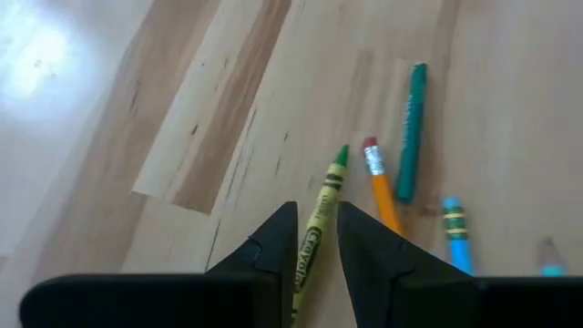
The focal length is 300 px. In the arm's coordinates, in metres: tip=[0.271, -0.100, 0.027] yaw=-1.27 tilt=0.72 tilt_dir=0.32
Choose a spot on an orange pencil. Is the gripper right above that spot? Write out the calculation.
Orange pencil: pixel (373, 154)
Where the gripper would land: (316, 230)
Error right in the picture ~ 0.029 m
Error up in the picture ~ 0.036 m
Picture right, in the arm's axes = (cos(yaw), sin(yaw)) = (cos(-1.27), sin(-1.27)) = (0.296, -0.955)
Picture up, in the arm's axes = (-sin(yaw), cos(yaw)) = (0.955, 0.296)
Move = error right * picture right + error up * picture up = 0.029 * (0.296, -0.955) + 0.036 * (0.955, 0.296) = (0.043, -0.017) m
New position = tip + move = (0.271, -0.100) + (0.043, -0.017) = (0.314, -0.117) m
Distance to move = sqrt(0.043**2 + (-0.017)**2) = 0.046 m
Lined up (within 0.02 m)? 0.046 >= 0.02, so no
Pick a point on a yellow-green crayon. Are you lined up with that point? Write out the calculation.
Yellow-green crayon: pixel (329, 194)
Where the gripper would land: (316, 230)
Error right in the picture ~ 0.006 m
Error up in the picture ~ 0.017 m
Picture right, in the arm's axes = (cos(yaw), sin(yaw)) = (cos(-1.27), sin(-1.27)) = (0.296, -0.955)
Picture up, in the arm's axes = (-sin(yaw), cos(yaw)) = (0.955, 0.296)
Move = error right * picture right + error up * picture up = 0.006 * (0.296, -0.955) + 0.017 * (0.955, 0.296) = (0.018, -0.001) m
New position = tip + move = (0.271, -0.100) + (0.018, -0.001) = (0.289, -0.101) m
Distance to move = sqrt(0.018**2 + (-0.001)**2) = 0.018 m
Lined up (within 0.02 m)? 0.018 < 0.02, so yes
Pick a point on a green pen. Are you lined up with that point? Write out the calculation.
Green pen: pixel (414, 121)
Where the gripper would land: (316, 230)
Error right in the picture ~ 0.050 m
Error up in the picture ~ 0.054 m
Picture right, in the arm's axes = (cos(yaw), sin(yaw)) = (cos(-1.27), sin(-1.27)) = (0.296, -0.955)
Picture up, in the arm's axes = (-sin(yaw), cos(yaw)) = (0.955, 0.296)
Move = error right * picture right + error up * picture up = 0.050 * (0.296, -0.955) + 0.054 * (0.955, 0.296) = (0.066, -0.032) m
New position = tip + move = (0.271, -0.100) + (0.066, -0.032) = (0.337, -0.132) m
Distance to move = sqrt(0.066**2 + (-0.032)**2) = 0.073 m
Lined up (within 0.02 m)? 0.073 >= 0.02, so no
